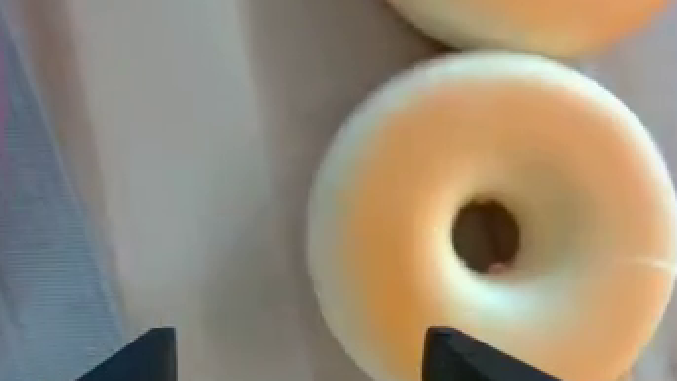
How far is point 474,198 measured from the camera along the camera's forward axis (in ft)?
0.49

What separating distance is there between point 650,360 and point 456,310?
6.5 centimetres

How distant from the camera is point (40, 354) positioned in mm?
154

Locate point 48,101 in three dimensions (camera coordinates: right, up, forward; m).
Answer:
(-0.076, 0.023, 0.162)

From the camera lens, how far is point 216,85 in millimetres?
168

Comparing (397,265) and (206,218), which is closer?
(397,265)

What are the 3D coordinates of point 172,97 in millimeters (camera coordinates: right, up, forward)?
(-43, 24, 166)

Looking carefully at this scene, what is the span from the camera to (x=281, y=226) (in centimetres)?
16.6

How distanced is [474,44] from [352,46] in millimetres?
33

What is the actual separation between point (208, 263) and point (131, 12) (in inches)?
2.71

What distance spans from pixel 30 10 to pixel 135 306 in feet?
0.27

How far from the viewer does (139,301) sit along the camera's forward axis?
15.9 cm

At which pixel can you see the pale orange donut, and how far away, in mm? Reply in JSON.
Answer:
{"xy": [494, 228], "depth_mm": 156}

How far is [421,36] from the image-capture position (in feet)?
0.58

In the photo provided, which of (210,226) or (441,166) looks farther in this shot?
(210,226)

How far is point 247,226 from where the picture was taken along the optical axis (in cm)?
16.5

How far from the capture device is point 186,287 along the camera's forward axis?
6.33 inches
